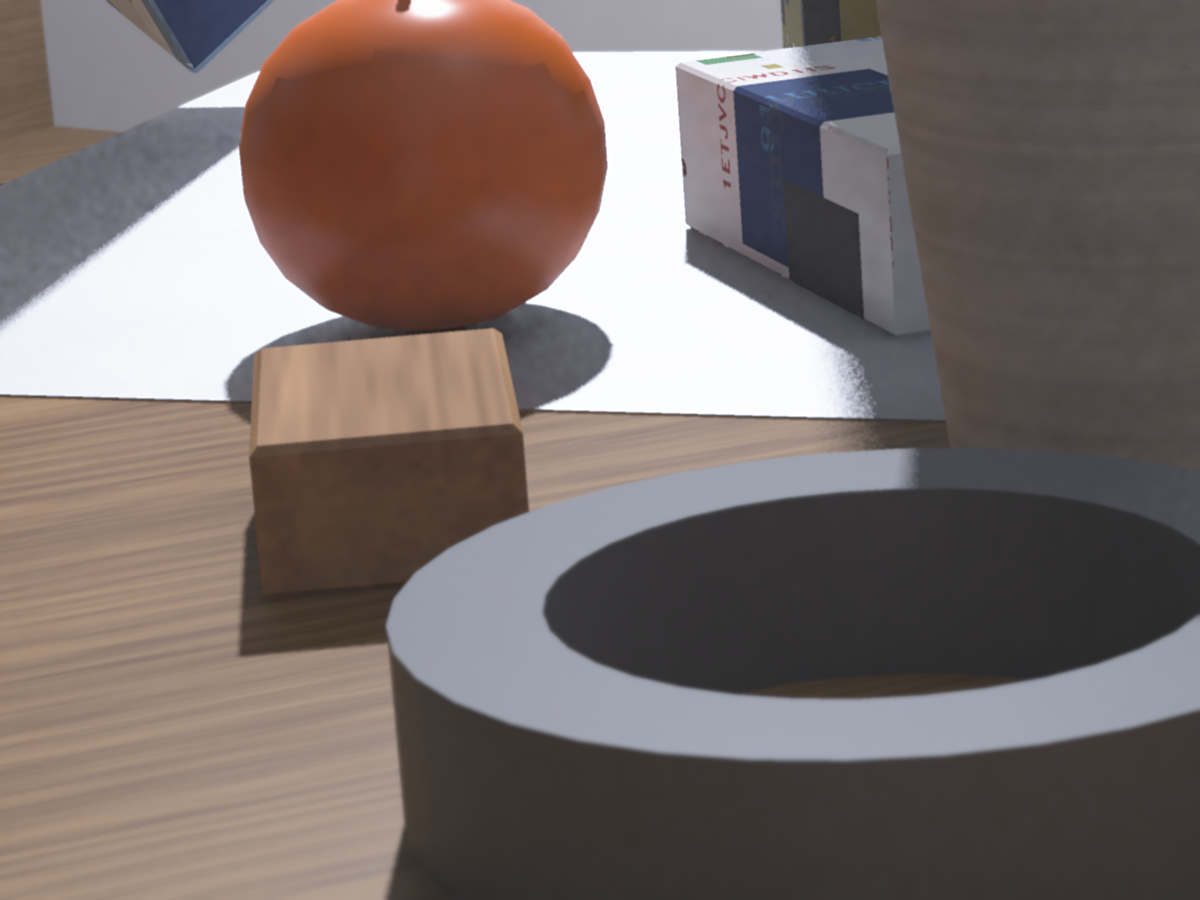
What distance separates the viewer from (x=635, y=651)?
0.456 meters

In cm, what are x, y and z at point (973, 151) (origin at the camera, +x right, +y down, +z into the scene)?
(5.1, -4.1, 51.6)

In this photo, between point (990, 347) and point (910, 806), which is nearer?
point (910, 806)

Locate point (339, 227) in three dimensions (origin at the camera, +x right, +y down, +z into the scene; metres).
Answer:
(-0.043, -0.037, 0.631)

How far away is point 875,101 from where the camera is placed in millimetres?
663

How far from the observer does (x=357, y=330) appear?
2.174 ft

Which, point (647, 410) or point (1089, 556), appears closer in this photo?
point (1089, 556)

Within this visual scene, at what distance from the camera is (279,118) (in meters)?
0.636

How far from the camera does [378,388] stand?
537 millimetres

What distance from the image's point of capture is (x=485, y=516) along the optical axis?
0.516 meters

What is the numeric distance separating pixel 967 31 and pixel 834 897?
166mm

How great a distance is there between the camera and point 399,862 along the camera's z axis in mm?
422

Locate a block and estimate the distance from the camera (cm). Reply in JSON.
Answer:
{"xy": [380, 457], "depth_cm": 51.3}

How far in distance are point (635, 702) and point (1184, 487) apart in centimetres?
9.2

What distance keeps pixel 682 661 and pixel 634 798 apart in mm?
79

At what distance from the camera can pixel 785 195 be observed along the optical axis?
0.669m

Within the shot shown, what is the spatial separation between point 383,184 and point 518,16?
0.135ft

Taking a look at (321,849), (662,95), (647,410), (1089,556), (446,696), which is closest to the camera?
(446,696)
